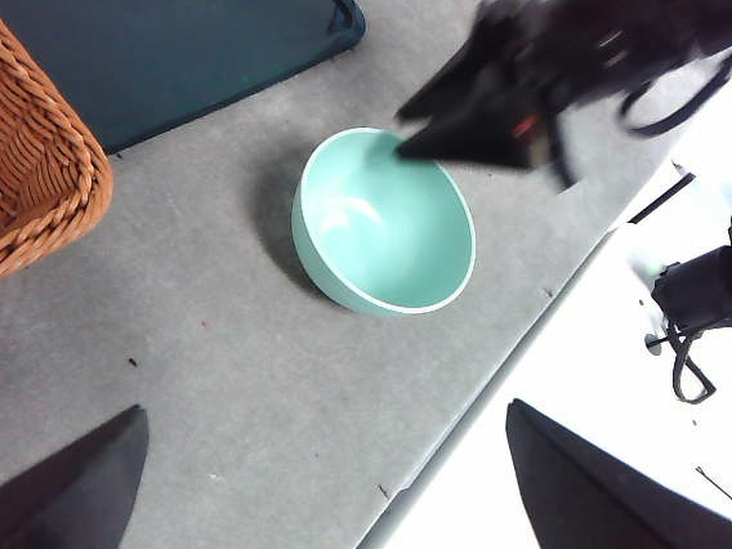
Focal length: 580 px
### For a 64 mm opening, is the bowl at (378, 258) narrow enough? True or false?
false

### Of the bowl at (378, 258) and the grey worktop at (218, 394), which is a longer way from the camera?
the bowl

### How far off is the grey worktop at (218, 394) from the bowl at (378, 258) (millimeters)?
143 mm

